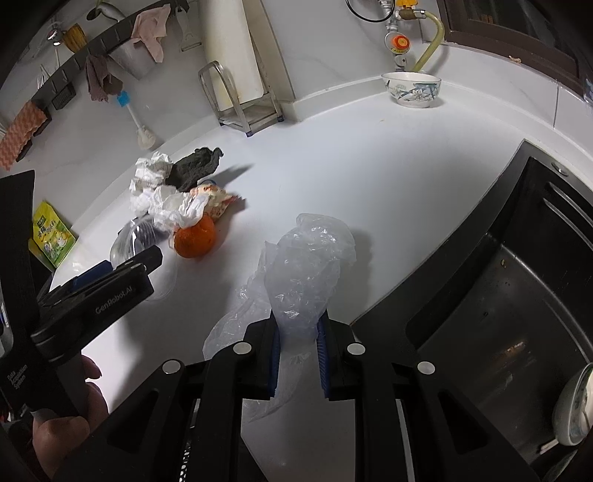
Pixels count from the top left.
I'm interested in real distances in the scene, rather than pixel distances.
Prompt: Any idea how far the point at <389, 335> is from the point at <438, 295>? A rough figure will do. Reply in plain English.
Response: Looks like 4 centimeters.

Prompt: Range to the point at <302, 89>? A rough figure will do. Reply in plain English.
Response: Close to 34 centimeters.

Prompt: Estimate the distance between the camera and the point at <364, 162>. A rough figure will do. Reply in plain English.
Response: 23 centimeters or so.

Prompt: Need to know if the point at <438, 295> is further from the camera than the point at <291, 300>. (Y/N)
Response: Y

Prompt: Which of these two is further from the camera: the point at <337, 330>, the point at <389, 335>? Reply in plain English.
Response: The point at <389, 335>, it's more distant.

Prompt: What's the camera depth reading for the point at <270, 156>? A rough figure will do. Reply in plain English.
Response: Approximately 30 centimeters.

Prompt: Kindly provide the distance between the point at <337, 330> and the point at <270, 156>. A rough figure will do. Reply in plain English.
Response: It comes to 28 centimeters.

